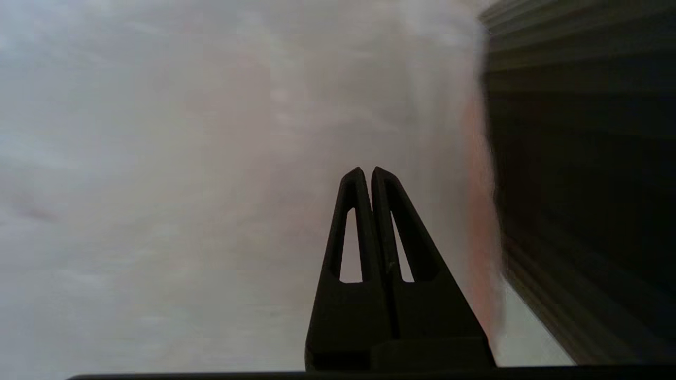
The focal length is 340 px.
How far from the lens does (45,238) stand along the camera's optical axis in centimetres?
23.9

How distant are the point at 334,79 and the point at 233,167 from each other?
0.09 meters

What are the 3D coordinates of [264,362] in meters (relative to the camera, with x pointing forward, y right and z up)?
(0.289, -0.062, -0.142)

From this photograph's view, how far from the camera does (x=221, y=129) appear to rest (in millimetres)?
228

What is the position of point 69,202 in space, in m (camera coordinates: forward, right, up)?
(0.232, -0.183, -0.005)

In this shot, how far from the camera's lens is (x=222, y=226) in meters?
0.25

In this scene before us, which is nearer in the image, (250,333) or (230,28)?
(230,28)

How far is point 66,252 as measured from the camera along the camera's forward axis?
24.4cm

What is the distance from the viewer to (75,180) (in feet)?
0.74

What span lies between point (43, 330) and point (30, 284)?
0.141ft

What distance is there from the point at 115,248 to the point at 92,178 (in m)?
0.05

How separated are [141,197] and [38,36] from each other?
0.352 ft

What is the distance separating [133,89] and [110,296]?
0.16 m

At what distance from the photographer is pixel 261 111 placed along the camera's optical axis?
227 mm

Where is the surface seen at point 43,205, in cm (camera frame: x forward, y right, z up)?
(23.0, -19.9, -0.7)

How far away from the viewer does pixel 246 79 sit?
0.719 feet

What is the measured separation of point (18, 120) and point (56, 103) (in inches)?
1.00

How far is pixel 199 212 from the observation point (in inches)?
9.65

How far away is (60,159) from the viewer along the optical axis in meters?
0.22
